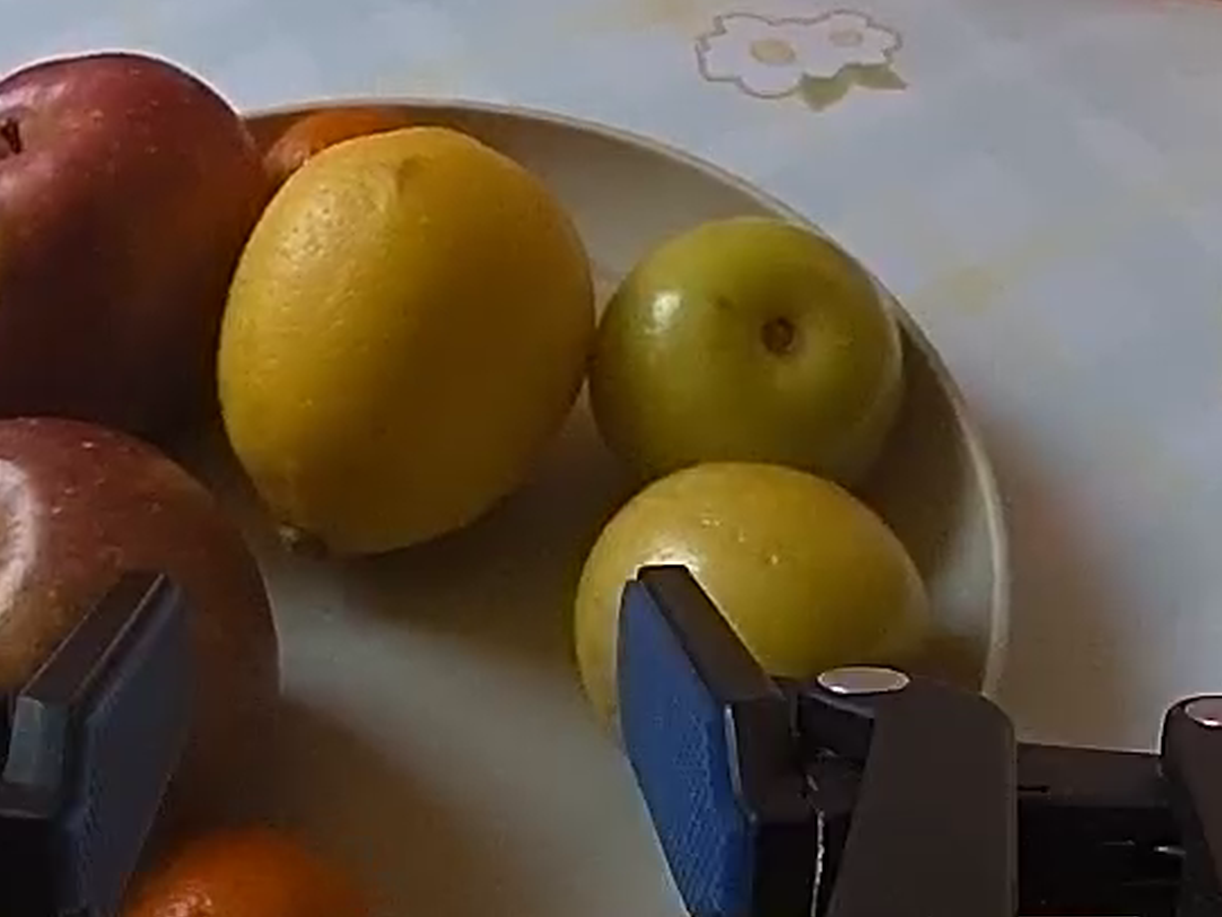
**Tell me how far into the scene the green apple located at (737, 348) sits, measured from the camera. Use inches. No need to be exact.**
About 9 in from the camera.

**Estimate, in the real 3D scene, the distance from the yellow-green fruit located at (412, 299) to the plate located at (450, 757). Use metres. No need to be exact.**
Straight line: 0.07 m.

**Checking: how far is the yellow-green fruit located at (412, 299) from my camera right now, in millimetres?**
The yellow-green fruit located at (412, 299) sits about 234 mm away.

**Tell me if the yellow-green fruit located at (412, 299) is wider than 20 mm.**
Yes

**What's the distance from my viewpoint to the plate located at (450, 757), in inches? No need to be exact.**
Maybe 9 in.

